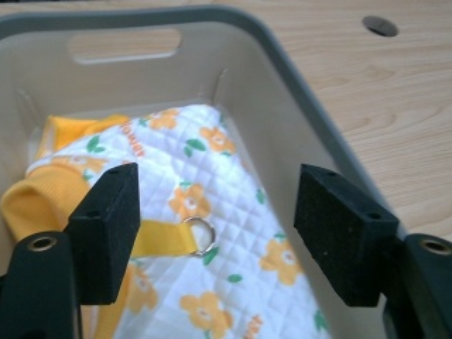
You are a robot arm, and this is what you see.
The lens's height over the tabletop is 21 centimetres.
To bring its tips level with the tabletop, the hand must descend 11 centimetres.
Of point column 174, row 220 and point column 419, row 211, point column 174, row 220 is higher.
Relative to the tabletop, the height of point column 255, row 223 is 4 centimetres.
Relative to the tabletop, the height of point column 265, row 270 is 3 centimetres.
